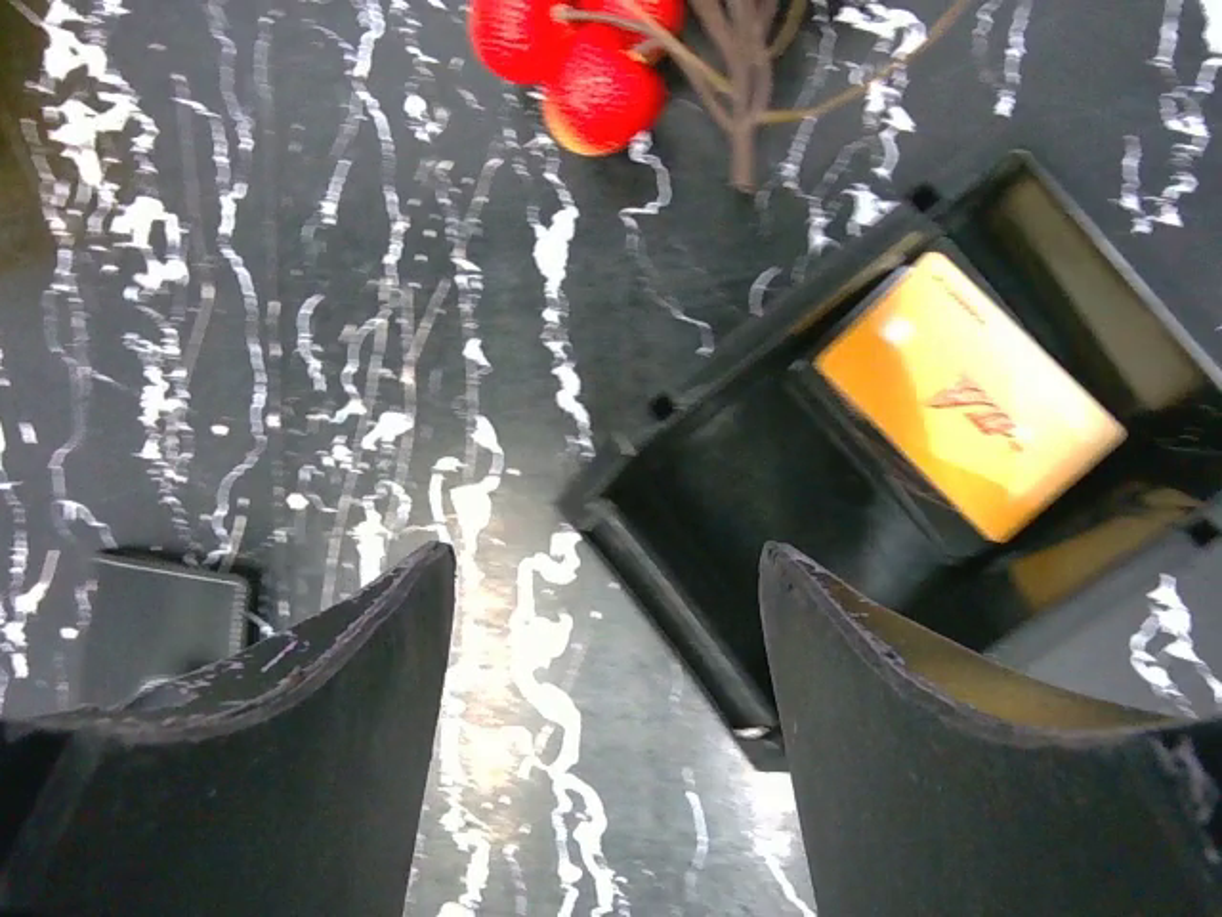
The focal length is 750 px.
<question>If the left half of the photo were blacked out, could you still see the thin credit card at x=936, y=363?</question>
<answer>Yes</answer>
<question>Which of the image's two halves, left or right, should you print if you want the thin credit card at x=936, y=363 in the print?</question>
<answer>Right</answer>
